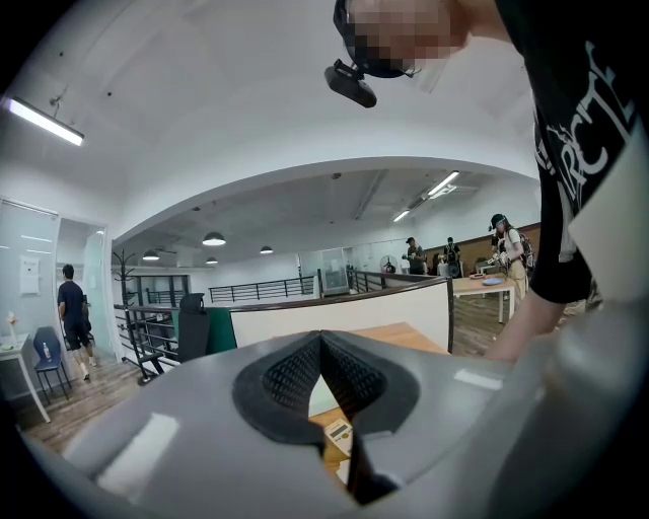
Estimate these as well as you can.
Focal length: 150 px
Q: Distance of the surface at (294,154) from the lens? No need to be exact. Tell me briefly.
A: Approximately 1.2 m.
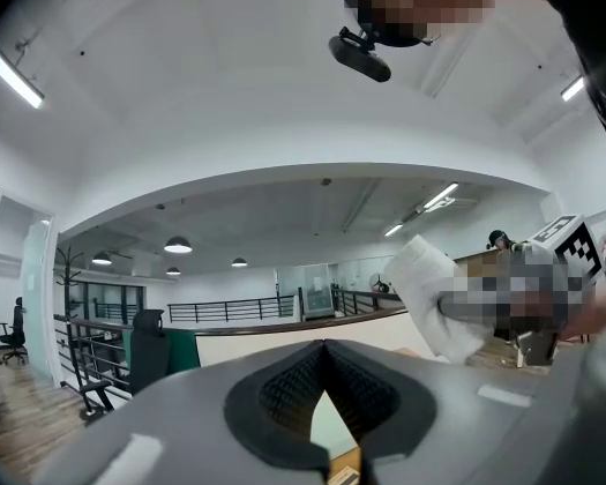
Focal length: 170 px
Q: Distance of the cloth at pixel (432,297) from the lens? No need to be exact. Tell me briefly.
A: Approximately 0.2 m.
